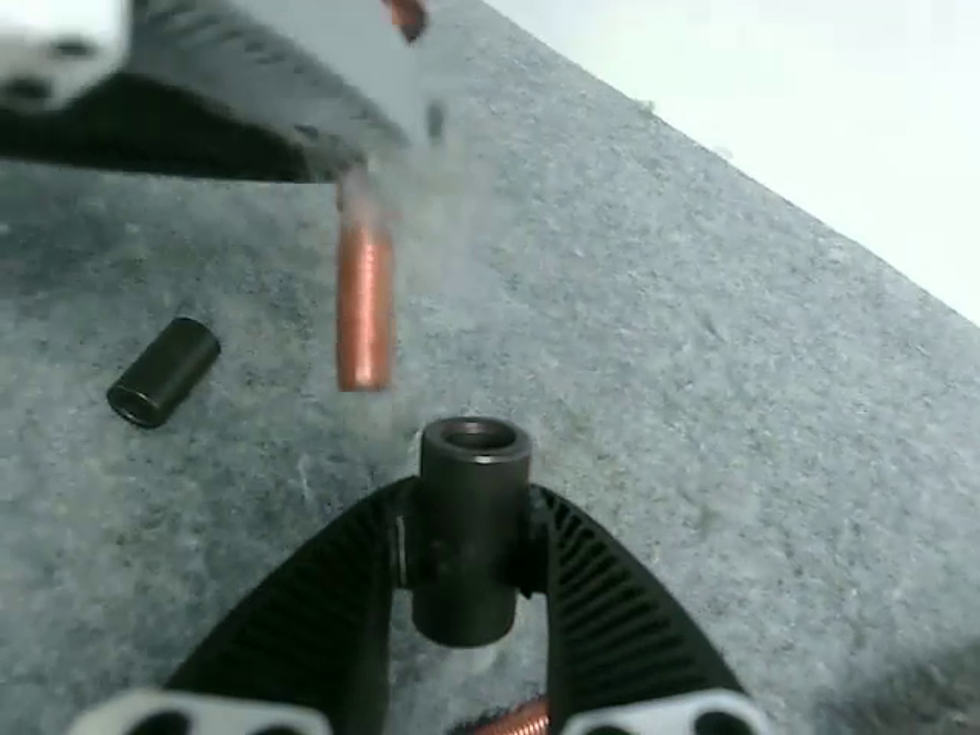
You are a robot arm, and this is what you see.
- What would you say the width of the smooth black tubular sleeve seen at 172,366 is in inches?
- 0.7 inches
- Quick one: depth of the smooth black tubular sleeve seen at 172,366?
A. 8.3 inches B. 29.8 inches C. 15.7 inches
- A
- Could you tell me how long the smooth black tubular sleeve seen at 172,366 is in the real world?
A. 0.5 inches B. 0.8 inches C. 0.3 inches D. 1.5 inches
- D
